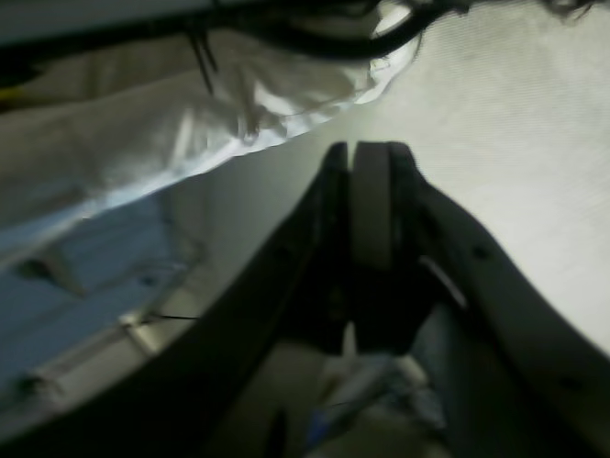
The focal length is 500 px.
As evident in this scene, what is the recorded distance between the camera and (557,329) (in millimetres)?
63

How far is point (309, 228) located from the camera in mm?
89

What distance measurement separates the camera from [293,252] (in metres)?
0.083

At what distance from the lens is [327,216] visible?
0.092m
